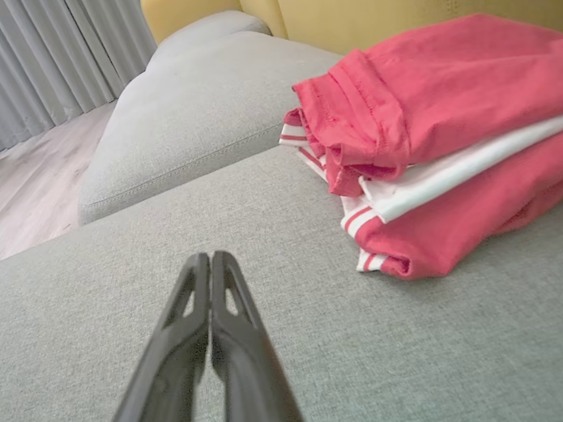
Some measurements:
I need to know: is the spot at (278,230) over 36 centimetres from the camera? no
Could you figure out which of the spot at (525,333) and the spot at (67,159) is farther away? spot at (67,159)
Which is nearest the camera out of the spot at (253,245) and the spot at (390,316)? spot at (390,316)
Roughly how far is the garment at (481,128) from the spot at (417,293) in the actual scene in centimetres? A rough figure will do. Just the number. 9
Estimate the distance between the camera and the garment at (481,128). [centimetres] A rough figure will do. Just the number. 22
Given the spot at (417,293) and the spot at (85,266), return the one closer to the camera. spot at (417,293)
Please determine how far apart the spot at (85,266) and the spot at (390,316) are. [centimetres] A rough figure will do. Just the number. 25
